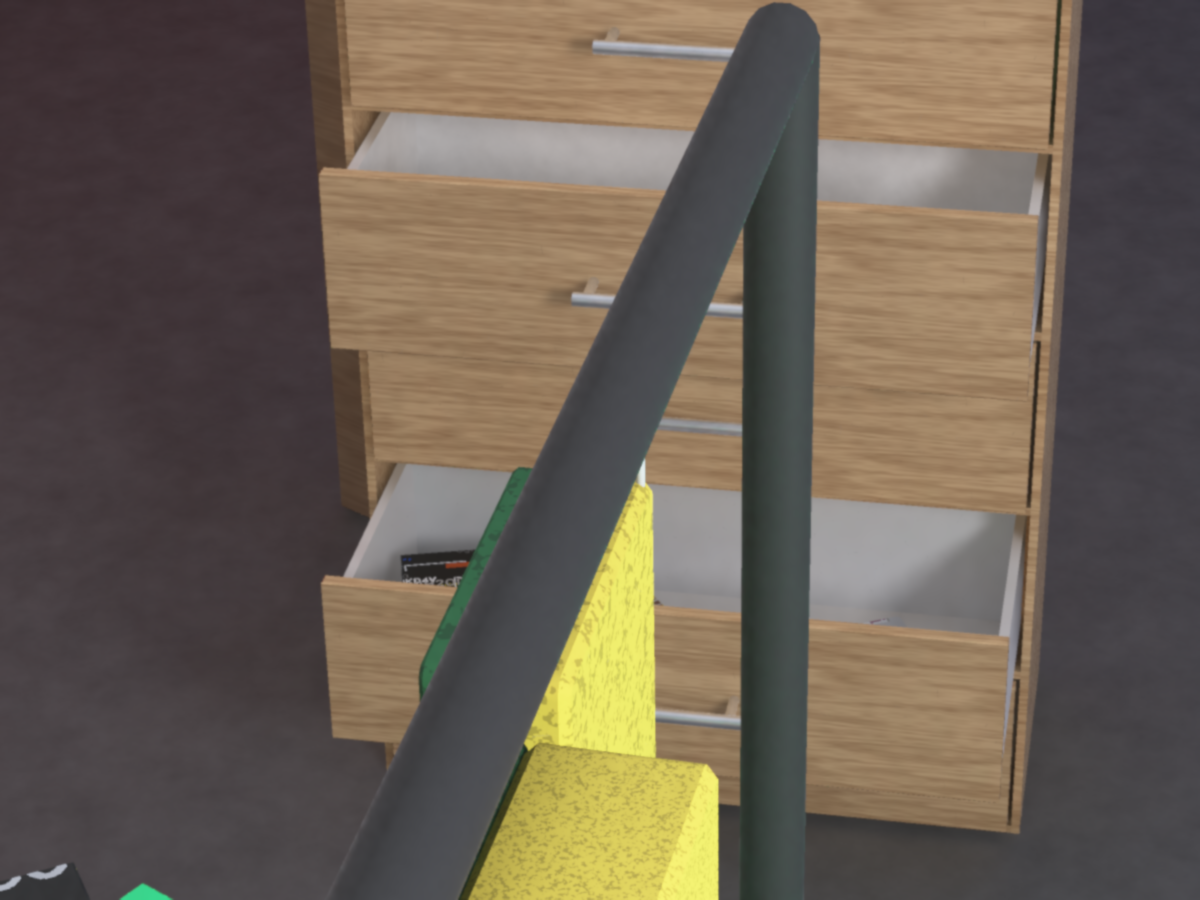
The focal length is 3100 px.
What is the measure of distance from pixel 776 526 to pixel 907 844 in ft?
6.212

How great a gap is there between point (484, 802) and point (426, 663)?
8.9 centimetres

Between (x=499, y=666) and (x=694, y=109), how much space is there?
1.878 metres

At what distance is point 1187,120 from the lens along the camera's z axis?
12.698 feet

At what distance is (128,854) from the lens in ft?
8.663

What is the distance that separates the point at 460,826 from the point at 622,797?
0.041m

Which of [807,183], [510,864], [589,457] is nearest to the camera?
[510,864]

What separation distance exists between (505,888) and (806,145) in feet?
0.972

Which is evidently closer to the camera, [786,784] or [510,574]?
[510,574]

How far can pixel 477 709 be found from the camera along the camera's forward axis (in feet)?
1.567

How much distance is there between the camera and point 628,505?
59.7 cm

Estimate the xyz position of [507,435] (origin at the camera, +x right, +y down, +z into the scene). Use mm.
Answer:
(-75, -12, 2521)

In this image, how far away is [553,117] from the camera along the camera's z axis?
236.6 cm

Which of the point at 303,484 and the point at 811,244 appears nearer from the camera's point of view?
the point at 811,244

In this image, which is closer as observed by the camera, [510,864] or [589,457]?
[510,864]

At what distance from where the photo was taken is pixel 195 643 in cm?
291.3

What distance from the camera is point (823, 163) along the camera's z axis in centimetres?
251.2

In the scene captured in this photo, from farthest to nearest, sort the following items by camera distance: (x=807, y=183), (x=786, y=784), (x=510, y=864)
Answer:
1. (x=786, y=784)
2. (x=807, y=183)
3. (x=510, y=864)

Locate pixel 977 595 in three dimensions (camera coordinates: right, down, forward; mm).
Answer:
(318, 123, 2609)

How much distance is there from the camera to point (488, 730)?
0.475 meters

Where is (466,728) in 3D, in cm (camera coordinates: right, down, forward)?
(-2.0, 4.3, 47.3)

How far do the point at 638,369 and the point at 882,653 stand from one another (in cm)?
180.3

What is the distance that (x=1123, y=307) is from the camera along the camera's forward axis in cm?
345.1
